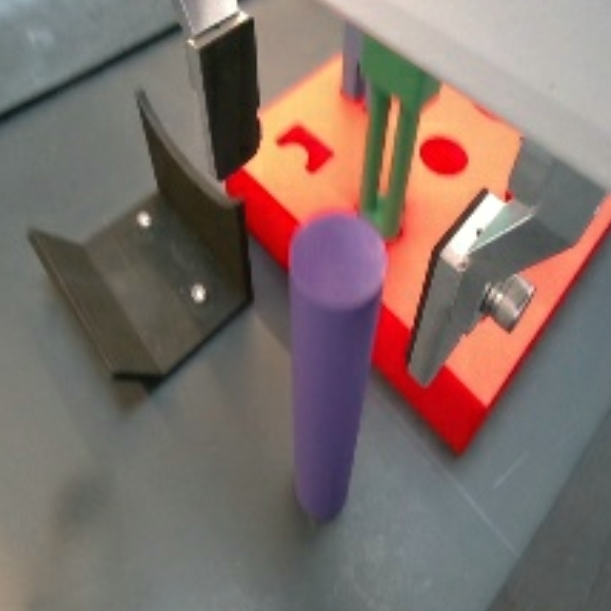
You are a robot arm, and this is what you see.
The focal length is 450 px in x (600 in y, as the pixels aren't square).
how far is it the surface at (581, 583) to the surface at (289, 438)
Answer: The surface at (581, 583) and the surface at (289, 438) sit about 16.3 centimetres from each other.
Determine whether the surface at (289, 438) is positioned at a distance of less than 20 centimetres from the camera.
Answer: Nope
Estimate depth: the surface at (581, 583).
Answer: Looking through the camera, the surface at (581, 583) is about 20.9 centimetres away.
Which of the surface at (229, 358) or the surface at (107, 115) is the shorter distance from the camera?
Answer: Between the surface at (229, 358) and the surface at (107, 115), the one closer to the camera is the surface at (229, 358).
The surface at (7, 589) closer than the surface at (175, 364)?
Answer: Yep
Can you tell how far the surface at (475, 335) is from the camera?
Answer: The surface at (475, 335) is at a depth of 25.7 centimetres.
